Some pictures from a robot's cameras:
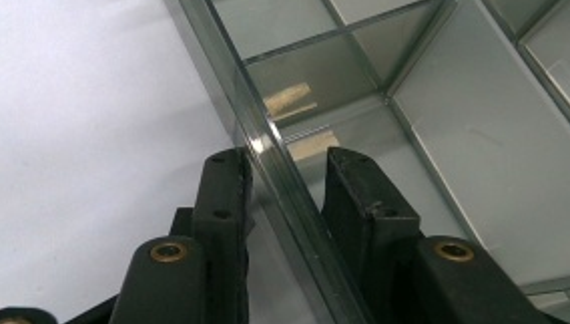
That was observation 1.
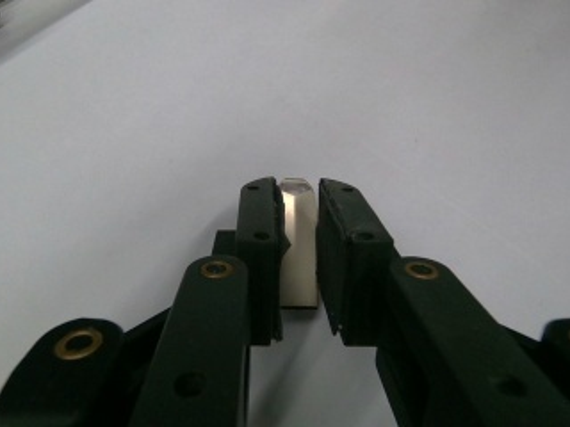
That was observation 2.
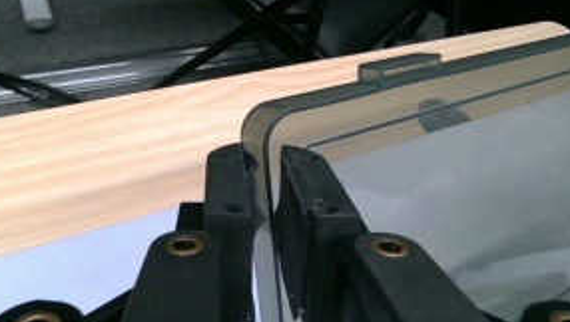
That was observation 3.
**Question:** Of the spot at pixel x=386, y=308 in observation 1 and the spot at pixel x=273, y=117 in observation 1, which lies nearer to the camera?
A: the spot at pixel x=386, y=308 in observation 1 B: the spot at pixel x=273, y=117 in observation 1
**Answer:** A: the spot at pixel x=386, y=308 in observation 1

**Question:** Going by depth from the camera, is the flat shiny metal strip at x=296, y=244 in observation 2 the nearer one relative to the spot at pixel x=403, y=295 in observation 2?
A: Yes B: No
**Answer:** B: No

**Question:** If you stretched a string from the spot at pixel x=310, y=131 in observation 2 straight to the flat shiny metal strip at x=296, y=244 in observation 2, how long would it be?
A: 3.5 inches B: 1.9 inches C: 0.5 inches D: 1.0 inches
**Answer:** B: 1.9 inches

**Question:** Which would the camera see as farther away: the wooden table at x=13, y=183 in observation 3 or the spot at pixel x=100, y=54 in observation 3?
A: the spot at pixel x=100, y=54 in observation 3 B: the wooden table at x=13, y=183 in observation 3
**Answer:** A: the spot at pixel x=100, y=54 in observation 3

